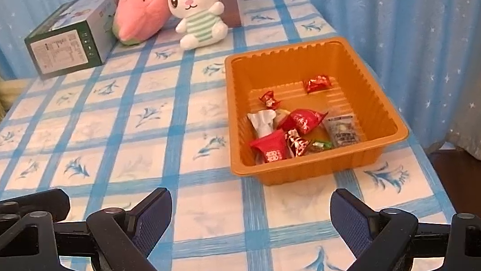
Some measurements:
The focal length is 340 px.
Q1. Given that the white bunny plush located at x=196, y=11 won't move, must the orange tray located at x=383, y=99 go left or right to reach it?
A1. left

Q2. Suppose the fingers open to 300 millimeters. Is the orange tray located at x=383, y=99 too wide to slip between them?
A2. nope

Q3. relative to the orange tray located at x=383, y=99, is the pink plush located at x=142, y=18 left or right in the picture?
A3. left

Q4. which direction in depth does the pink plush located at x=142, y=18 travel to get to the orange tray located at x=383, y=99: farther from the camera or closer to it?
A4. closer

